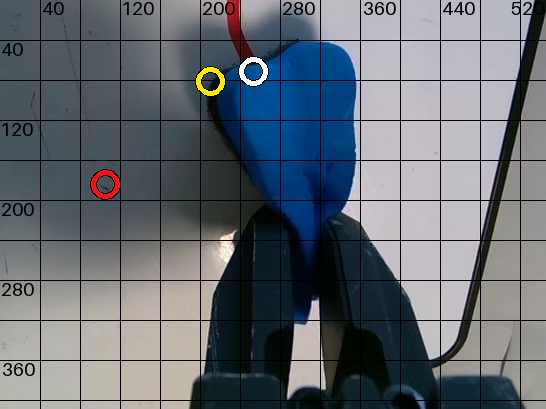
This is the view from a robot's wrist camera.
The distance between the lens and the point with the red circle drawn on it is 4.4 inches.
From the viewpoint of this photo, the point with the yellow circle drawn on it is 4.5 inches away.
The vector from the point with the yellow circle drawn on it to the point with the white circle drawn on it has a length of 0.8 inches.
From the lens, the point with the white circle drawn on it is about 3.9 inches away.
